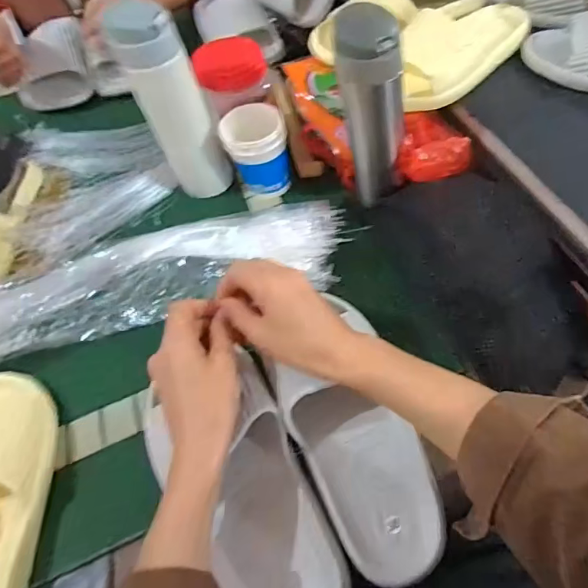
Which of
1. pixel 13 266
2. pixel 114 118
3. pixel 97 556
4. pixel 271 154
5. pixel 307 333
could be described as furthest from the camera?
pixel 114 118

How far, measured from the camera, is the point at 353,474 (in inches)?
15.64

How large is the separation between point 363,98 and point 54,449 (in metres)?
0.44

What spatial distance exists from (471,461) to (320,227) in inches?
11.26

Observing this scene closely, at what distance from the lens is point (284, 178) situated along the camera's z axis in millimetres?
598

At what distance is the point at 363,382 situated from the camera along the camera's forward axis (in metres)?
0.35

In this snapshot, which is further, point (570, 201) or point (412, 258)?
point (570, 201)

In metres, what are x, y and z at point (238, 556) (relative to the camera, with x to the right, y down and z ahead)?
(-0.037, 0.196, 0.387)

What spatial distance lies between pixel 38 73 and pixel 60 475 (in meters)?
0.62

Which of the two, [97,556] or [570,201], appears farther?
[570,201]

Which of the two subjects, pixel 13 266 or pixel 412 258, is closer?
pixel 412 258

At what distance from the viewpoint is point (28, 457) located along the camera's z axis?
1.529 feet

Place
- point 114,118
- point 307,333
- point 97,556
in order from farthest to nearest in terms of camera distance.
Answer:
point 114,118, point 97,556, point 307,333

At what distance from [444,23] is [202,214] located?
14.93 inches

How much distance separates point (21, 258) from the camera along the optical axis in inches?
25.12

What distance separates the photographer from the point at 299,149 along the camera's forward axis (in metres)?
0.64

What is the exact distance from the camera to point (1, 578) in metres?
0.42

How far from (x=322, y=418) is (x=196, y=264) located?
230 millimetres

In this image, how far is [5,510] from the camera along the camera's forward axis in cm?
43.8

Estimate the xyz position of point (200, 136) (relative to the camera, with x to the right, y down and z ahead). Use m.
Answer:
(-0.107, -0.193, 0.577)

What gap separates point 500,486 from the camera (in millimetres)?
290

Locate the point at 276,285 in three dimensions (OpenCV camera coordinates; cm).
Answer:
(-1.1, -0.9, 38.8)

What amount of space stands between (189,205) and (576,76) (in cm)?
49.9
